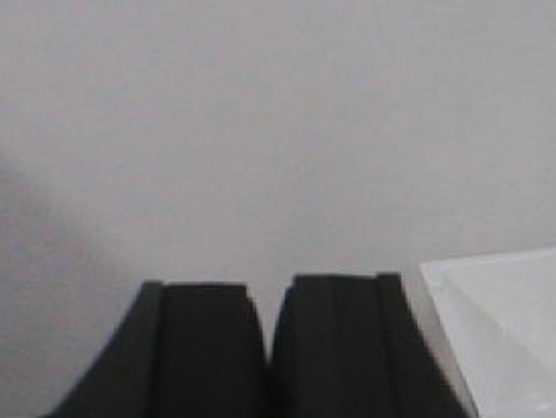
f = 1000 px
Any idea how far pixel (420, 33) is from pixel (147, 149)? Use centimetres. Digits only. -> 20.5
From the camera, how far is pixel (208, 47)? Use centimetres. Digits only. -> 67.2
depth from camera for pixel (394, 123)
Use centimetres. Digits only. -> 70.2
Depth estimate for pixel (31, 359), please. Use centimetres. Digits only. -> 76.5
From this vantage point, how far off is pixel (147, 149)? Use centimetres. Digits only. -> 69.9
